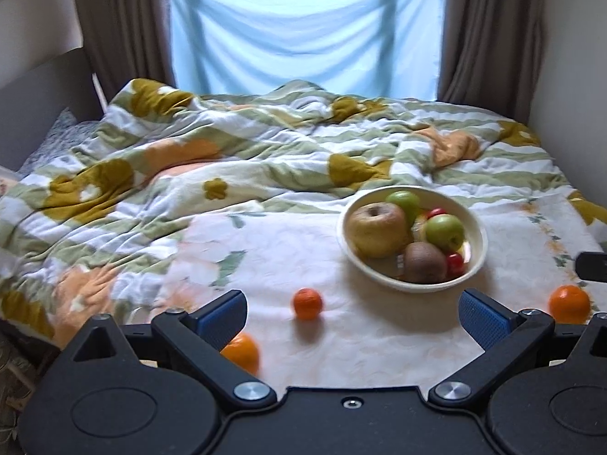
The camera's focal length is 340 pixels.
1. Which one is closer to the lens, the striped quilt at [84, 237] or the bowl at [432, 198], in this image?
the bowl
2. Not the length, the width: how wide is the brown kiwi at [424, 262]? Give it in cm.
5.1 cm
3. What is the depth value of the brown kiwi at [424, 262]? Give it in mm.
378 mm
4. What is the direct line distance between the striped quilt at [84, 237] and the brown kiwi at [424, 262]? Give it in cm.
82.9 cm
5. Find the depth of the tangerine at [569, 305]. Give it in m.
0.333 m
